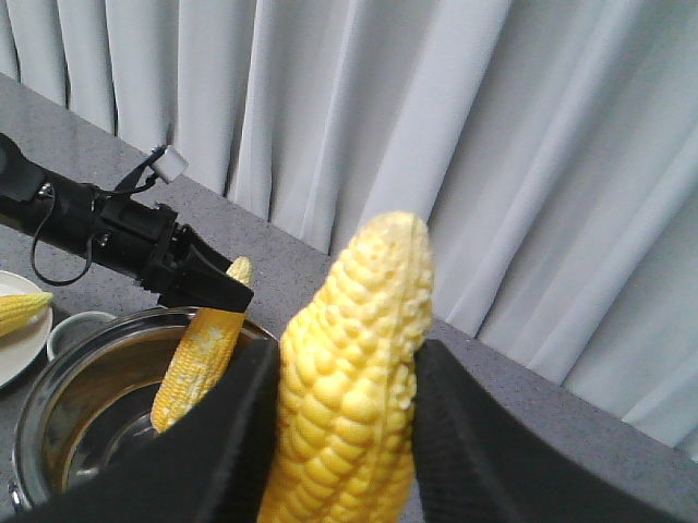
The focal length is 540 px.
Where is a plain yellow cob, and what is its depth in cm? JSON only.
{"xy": [343, 467], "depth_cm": 9.4}
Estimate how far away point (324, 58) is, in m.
0.700
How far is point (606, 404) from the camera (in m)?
0.722
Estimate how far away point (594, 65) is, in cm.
52.5
